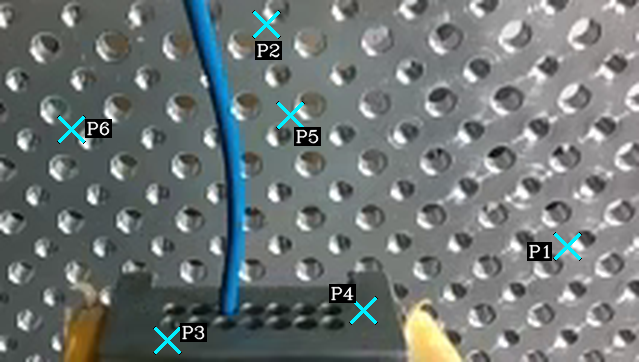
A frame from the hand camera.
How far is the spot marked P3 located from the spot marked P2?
It comes to 160 mm.
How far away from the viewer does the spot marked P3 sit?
The spot marked P3 sits about 118 mm away.
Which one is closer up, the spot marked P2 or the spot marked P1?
Should be the spot marked P2.
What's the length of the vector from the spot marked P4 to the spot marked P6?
Around 174 mm, point to point.
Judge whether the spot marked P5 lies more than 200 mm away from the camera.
yes
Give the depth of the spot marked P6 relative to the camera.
Looks like 274 mm.
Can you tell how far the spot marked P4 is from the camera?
The camera is 126 mm from the spot marked P4.
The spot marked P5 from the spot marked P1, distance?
105 mm or so.
